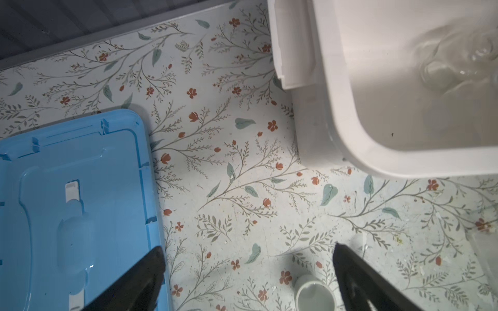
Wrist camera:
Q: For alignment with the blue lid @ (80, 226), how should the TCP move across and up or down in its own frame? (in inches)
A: left 9 / down 4
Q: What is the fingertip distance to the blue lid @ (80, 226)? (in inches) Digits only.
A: 11
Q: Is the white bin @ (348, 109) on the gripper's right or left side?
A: right
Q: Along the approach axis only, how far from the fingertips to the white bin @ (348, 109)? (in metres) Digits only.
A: 0.03
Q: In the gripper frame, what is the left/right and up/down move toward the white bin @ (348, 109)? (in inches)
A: right 2 / up 3
